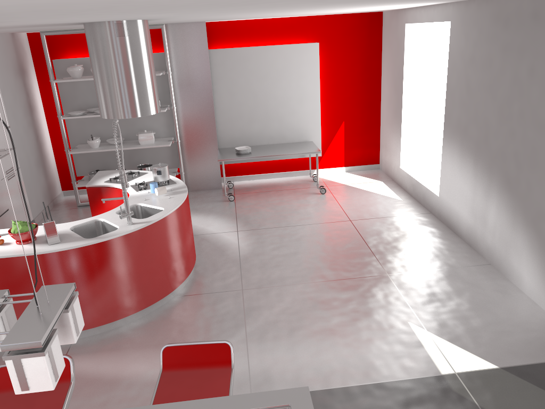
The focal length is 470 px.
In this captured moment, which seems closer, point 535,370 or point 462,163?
point 535,370

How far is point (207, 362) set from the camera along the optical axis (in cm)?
256

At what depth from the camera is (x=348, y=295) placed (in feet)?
14.9

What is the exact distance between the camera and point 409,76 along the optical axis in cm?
690

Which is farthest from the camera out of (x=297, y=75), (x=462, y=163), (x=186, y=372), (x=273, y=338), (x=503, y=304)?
(x=297, y=75)

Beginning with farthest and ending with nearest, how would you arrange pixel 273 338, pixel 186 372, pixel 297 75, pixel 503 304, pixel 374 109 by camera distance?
pixel 374 109 → pixel 297 75 → pixel 503 304 → pixel 273 338 → pixel 186 372

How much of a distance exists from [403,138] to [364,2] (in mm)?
3442

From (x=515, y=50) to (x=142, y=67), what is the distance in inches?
140

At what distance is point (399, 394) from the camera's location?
130 inches

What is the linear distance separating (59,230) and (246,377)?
6.87 ft

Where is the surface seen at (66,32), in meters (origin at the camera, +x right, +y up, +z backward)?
(-2.87, 2.39, -6.56)

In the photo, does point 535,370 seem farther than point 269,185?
No

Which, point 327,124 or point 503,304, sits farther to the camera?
point 327,124

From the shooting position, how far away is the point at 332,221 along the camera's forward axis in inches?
246

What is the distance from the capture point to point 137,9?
3.05 metres

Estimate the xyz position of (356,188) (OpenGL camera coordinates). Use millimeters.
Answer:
(1325, 248, -7461)

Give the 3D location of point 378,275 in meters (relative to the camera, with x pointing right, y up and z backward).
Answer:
(1.09, -0.73, -4.85)

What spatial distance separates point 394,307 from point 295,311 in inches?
35.5

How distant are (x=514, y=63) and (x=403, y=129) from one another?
9.66ft

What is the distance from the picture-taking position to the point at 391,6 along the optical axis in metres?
5.47

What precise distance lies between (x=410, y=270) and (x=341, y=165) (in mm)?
3679

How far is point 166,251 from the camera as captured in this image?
445cm

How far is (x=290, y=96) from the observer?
7.51 m
